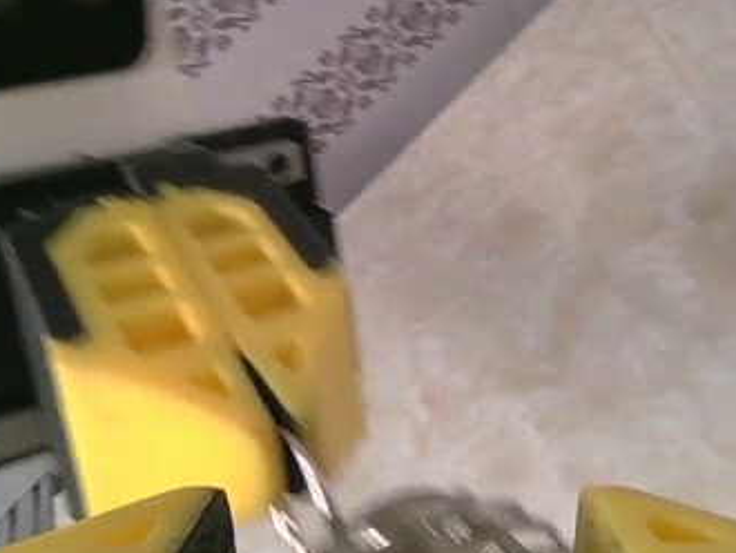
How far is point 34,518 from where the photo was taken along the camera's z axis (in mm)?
795

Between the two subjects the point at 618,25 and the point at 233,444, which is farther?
the point at 618,25

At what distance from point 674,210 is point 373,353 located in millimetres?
228

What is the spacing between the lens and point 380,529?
0.138 metres

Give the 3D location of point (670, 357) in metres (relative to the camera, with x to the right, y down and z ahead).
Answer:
(0.153, 0.041, 0.443)

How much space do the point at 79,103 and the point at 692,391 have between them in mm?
335

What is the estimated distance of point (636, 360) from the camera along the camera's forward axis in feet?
1.500

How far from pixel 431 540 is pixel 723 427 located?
0.302 m

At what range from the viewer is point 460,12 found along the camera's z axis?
830 millimetres

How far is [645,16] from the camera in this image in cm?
67.1

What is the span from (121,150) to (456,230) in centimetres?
47.4

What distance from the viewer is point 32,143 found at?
18.4cm

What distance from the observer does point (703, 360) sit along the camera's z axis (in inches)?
16.85

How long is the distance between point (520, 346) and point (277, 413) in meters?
0.405

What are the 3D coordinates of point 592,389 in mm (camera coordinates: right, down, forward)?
(118, 59, 465)

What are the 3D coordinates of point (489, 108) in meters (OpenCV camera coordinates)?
(0.105, -0.146, 0.746)

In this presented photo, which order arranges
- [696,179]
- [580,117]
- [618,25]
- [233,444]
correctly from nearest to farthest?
[233,444]
[696,179]
[580,117]
[618,25]

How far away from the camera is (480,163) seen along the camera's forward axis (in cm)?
69.2

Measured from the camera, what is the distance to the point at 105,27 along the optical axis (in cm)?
17.5

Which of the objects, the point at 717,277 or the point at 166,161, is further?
the point at 717,277

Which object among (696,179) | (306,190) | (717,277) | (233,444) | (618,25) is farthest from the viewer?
(618,25)

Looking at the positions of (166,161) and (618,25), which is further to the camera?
(618,25)

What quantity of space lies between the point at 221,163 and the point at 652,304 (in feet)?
1.136
